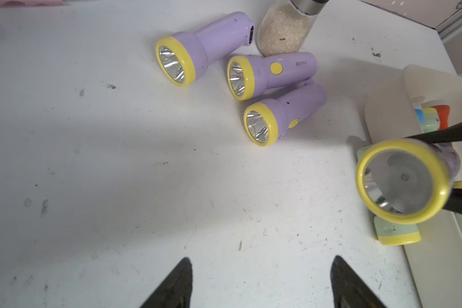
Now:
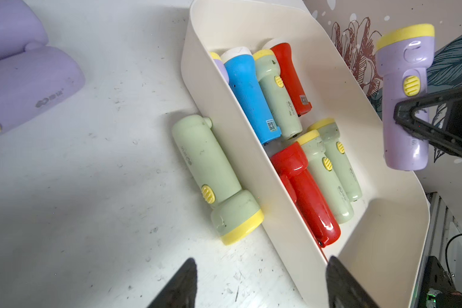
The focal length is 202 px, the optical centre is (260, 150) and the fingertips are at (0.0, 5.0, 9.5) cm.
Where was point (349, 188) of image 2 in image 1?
out of view
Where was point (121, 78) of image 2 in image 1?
[330, 105]
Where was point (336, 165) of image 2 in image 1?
out of view
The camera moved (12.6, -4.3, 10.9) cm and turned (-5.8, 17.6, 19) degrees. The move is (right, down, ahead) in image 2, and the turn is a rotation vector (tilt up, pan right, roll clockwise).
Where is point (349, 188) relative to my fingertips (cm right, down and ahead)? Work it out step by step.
In image 1: out of view, so can't triangulate
Depth ~ 28.8 cm
Right of the camera ~ 12.7 cm
Down from the camera ~ 5.1 cm
Offset = (right, down, depth) - fingertips = (12.7, 5.1, 28.8) - (0.0, 5.0, 9.5) = (12.7, 0.1, 19.3) cm
If I closed now, would that point be between the fingertips? no
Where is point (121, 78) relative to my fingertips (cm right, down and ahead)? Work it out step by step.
In image 1: (330, 105)
Lens distortion: small
Corrected for the turn = (330, 105) rotated by (5.8, -17.6, -19) degrees = (246, 76)
Parallax in x = 246 - 121 = 125 px
Pixels from centre = 246 - 260 = -14 px
Depth = (focal length * move right - pixels from centre * move ahead) / parallax = (202 * 12.6 - (-14) * 10.9) / 125 = (2545.2 - (-152.6)) / 125 = 2697.8 / 125 = 21.6 cm
Right of the camera ~ -14.9 cm
Down from the camera ~ -7.2 cm
Offset = (right, down, depth) - fingertips = (-14.9, -7.2, 21.6) - (0.0, 5.0, 9.5) = (-14.9, -12.2, 12.1) cm
If I closed now, would that point be between the fingertips? no
